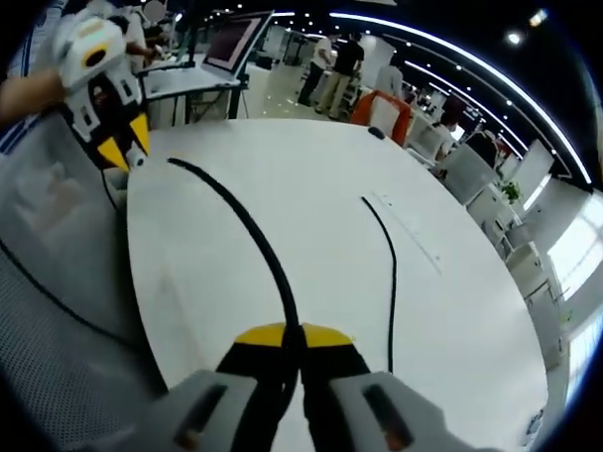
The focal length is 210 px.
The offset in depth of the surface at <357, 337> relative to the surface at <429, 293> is -9.9 centimetres.
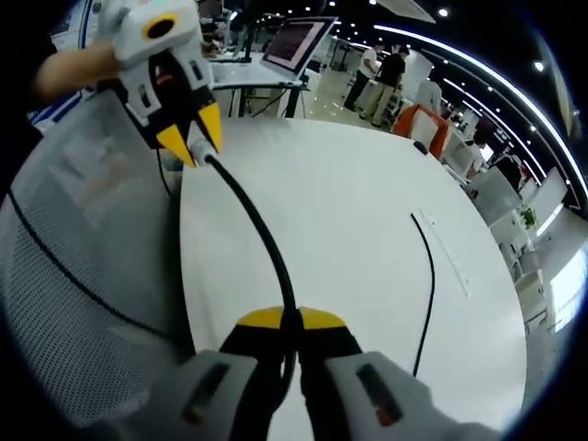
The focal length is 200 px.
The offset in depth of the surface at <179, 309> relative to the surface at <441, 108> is -161.8 centimetres.
